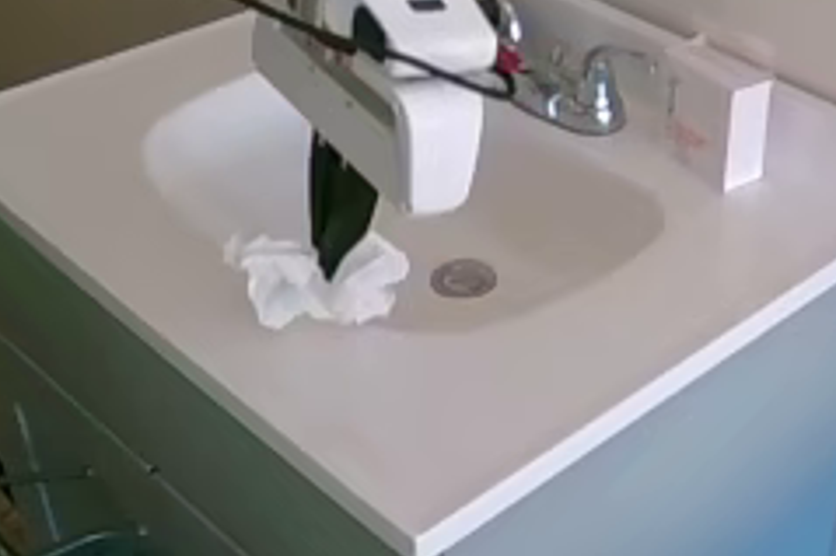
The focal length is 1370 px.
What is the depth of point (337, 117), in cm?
78.2
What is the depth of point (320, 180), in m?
0.826
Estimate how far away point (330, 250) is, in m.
0.833
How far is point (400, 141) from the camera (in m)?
0.732
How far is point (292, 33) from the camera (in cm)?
81.5
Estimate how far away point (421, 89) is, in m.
0.714
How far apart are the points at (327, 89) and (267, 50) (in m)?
0.076
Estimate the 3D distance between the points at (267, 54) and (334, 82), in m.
0.083
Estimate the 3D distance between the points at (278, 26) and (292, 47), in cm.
2.1
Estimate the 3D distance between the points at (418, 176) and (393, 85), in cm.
4.9
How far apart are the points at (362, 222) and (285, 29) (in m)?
0.123
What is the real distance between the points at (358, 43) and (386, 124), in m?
0.047
